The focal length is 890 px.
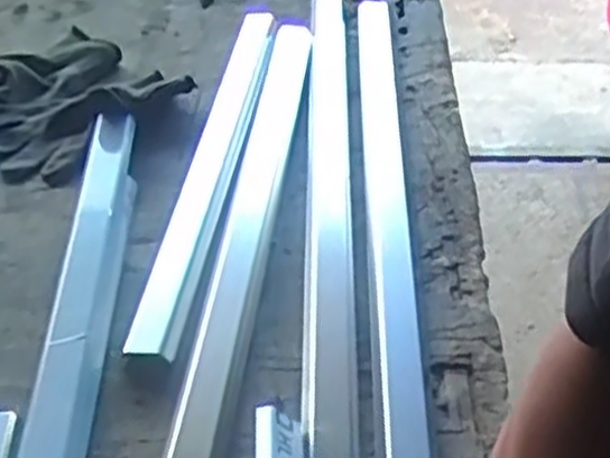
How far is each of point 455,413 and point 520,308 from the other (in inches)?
47.24

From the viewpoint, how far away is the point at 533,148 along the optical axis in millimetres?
2315

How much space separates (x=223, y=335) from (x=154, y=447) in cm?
10.6

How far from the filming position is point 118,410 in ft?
2.267

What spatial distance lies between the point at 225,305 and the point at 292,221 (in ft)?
0.416

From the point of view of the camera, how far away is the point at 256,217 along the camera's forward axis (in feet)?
2.780

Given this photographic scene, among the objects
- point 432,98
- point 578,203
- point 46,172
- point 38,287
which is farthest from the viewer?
point 578,203

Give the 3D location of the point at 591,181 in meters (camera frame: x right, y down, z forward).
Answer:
(0.712, -0.119, 2.167)

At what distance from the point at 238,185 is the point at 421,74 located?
28.4 cm

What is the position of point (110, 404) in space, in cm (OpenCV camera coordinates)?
(-15.1, 13.7, 69.8)

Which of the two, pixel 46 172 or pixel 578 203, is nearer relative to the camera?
pixel 46 172

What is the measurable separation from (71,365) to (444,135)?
458 millimetres

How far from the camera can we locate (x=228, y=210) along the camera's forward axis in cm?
84.9

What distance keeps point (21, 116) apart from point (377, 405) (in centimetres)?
51.1

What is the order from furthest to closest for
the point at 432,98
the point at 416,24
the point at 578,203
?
the point at 578,203 > the point at 416,24 > the point at 432,98

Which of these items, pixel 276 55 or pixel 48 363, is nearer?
pixel 48 363

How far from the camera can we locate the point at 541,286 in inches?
74.00

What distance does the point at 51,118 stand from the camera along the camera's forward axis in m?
0.947

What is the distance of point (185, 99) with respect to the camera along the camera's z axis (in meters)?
0.975

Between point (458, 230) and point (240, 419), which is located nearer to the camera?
point (240, 419)

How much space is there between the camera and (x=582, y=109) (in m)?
2.526

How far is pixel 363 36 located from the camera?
1.083 m

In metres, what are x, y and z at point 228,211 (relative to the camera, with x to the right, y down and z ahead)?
(-0.073, -0.016, 0.848)
